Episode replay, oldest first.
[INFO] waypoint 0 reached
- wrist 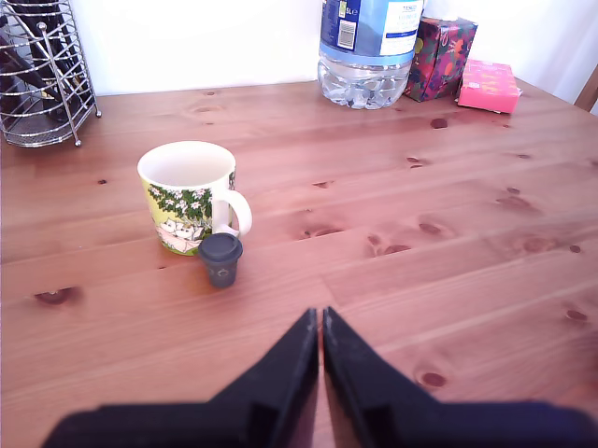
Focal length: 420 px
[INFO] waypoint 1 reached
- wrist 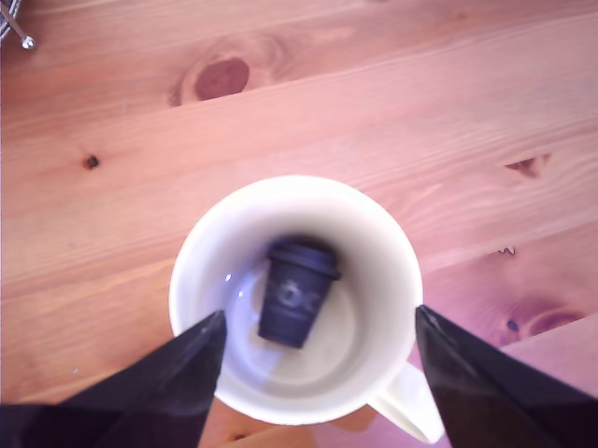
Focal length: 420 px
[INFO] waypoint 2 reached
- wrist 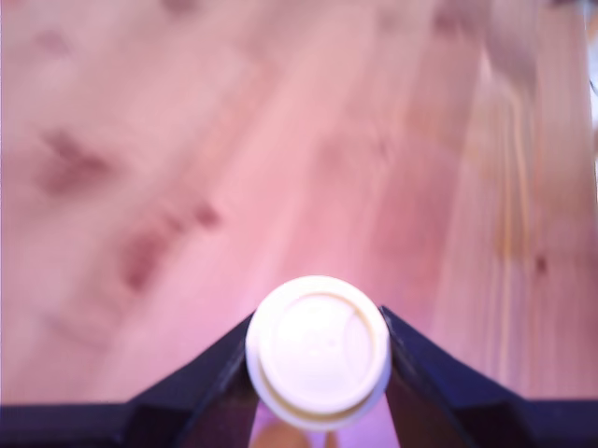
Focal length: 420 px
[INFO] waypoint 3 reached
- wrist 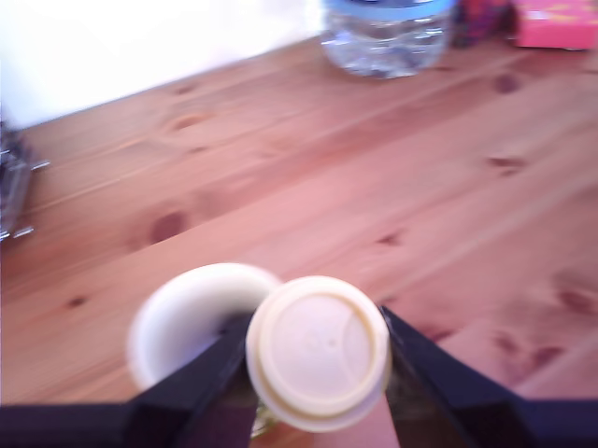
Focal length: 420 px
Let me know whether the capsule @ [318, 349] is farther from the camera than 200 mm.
No.
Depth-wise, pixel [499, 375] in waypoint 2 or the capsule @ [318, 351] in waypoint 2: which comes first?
The capsule @ [318, 351] in waypoint 2.
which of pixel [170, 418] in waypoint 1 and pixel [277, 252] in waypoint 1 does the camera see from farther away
Pixel [277, 252] in waypoint 1.
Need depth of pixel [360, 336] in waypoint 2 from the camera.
107 mm.
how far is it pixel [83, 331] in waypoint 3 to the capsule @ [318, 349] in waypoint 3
261 mm.
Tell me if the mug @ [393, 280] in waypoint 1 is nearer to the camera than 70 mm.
No.
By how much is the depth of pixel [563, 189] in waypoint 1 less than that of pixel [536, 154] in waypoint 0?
293 mm.
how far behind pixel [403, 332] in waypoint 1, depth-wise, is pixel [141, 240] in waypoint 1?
87 mm.
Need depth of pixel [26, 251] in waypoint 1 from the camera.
220 mm.
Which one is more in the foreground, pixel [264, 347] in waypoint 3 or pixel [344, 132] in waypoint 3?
Pixel [264, 347] in waypoint 3.
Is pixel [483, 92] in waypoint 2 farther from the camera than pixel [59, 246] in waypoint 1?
Yes.
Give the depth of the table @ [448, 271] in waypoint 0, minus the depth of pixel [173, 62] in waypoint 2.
66 mm.
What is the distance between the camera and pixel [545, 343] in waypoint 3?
285 mm.
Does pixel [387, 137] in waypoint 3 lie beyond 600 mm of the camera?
No.
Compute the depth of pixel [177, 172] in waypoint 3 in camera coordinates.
409 mm.
